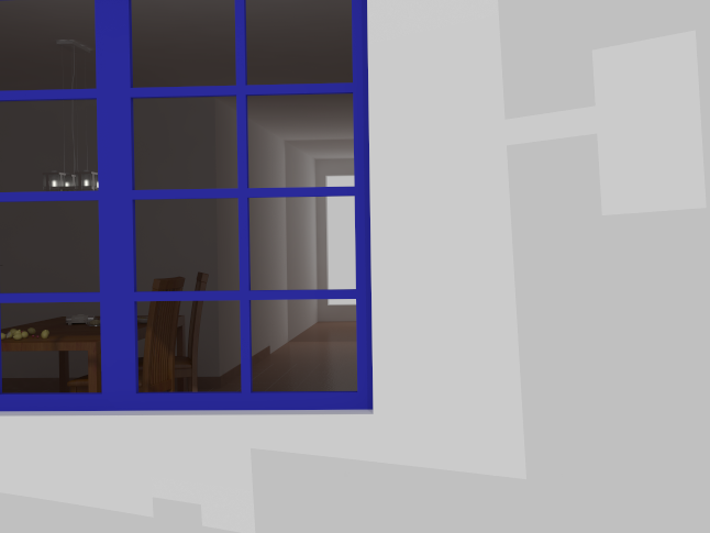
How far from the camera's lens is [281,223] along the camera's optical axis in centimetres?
1181

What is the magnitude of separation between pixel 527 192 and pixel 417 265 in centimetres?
41

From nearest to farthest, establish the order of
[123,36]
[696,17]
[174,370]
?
[696,17] < [123,36] < [174,370]

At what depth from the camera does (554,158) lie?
9.95 ft

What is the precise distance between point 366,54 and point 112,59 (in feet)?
2.75

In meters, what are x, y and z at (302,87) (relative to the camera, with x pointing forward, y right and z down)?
(3.18, -0.17, -0.58)

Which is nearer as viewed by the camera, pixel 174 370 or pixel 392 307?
pixel 392 307

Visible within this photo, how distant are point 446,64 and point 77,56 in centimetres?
410

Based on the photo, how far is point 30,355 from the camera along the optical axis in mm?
8602

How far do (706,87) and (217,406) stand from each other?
73.5 inches

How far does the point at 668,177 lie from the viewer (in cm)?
300

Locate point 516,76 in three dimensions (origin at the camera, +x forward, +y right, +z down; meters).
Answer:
(3.04, 0.51, -0.60)

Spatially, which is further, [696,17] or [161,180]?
[161,180]

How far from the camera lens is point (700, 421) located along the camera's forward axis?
3018 mm

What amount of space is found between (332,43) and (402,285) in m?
3.37

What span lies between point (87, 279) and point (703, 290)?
6.49 metres

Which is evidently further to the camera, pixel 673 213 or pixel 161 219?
pixel 161 219

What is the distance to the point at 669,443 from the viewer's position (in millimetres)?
3027

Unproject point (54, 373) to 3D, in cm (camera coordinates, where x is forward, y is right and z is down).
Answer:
(859, -261, 93)

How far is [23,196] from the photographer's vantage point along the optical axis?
3.27 m

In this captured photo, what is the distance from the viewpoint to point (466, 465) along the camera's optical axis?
10.1ft

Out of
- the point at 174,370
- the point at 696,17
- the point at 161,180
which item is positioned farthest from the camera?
the point at 161,180

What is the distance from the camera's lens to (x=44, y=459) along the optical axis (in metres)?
3.21
